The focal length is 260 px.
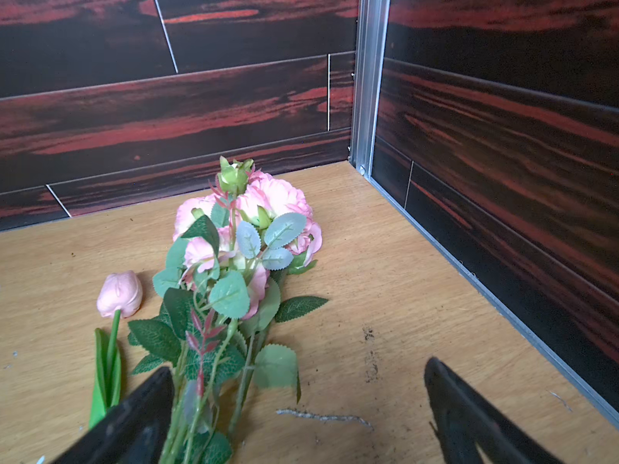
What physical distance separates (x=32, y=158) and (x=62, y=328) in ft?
0.897

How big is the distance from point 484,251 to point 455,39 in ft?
0.745

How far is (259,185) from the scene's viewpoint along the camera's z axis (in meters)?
0.227

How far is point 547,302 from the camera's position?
0.858 feet

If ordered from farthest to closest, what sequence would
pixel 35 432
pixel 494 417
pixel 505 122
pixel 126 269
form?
pixel 126 269, pixel 505 122, pixel 35 432, pixel 494 417

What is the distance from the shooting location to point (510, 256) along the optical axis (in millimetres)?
289

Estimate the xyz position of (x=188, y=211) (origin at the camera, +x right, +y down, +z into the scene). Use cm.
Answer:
(-13.4, -2.1, 27.9)

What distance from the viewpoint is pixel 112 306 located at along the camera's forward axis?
23.3 centimetres

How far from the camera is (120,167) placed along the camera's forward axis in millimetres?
394

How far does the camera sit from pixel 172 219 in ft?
1.196

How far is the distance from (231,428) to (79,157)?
1.386 feet

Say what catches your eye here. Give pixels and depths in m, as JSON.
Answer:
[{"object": "tulip bud", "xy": [119, 294], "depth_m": 0.234}, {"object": "pale pink flowers", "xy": [271, 201], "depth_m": 0.216}]

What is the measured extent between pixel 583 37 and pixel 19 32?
0.551 meters

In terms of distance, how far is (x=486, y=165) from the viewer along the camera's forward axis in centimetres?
29.5

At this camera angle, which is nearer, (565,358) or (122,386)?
(122,386)

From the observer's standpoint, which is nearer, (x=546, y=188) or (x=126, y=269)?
(x=546, y=188)

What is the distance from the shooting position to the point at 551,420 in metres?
0.178

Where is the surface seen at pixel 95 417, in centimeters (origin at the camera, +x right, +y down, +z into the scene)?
(-14.8, 11.9, 17.1)
